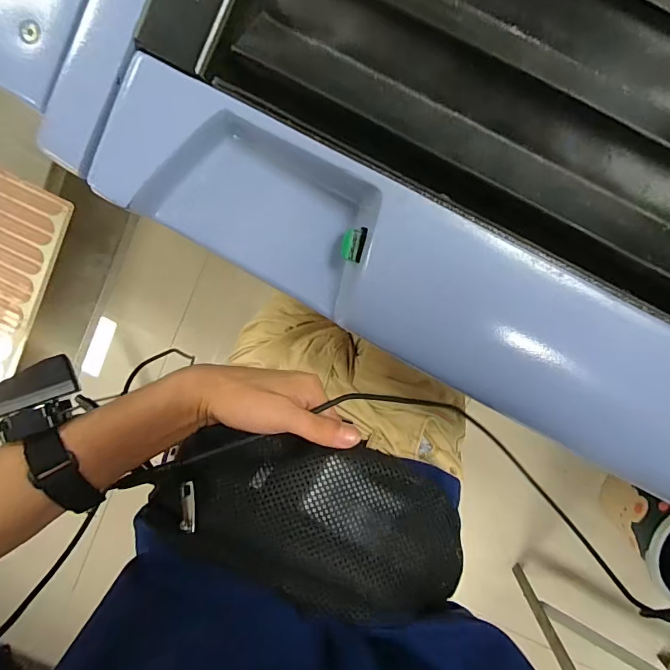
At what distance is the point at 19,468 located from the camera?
0.930 feet

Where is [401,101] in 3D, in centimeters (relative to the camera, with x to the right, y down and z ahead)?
(3.5, -12.5, 23.6)

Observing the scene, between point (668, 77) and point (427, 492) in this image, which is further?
point (427, 492)

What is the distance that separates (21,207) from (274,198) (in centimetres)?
44.5

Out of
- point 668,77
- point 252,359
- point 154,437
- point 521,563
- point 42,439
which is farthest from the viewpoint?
point 521,563

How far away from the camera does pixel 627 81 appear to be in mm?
227

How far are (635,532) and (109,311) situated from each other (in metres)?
1.41

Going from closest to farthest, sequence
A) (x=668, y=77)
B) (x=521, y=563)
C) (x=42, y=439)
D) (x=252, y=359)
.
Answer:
(x=668, y=77)
(x=42, y=439)
(x=252, y=359)
(x=521, y=563)

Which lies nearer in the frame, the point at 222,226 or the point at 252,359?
the point at 222,226

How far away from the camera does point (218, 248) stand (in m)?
0.27

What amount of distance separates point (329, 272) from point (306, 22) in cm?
13.4

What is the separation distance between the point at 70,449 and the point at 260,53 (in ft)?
0.88

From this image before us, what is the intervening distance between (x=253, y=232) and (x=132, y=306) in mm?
1058

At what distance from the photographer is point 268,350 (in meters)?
0.47

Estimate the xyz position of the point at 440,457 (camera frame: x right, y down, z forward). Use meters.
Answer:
(0.104, 0.121, 0.435)

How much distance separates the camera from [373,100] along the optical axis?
0.762 ft

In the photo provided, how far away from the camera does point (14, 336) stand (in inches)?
22.72

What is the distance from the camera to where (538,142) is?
0.772ft

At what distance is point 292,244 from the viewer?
272mm

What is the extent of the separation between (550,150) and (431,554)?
0.960 ft

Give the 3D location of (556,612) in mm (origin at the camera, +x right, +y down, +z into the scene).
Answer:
(555, 697, 1107)

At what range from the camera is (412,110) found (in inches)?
9.26

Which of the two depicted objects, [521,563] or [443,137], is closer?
[443,137]
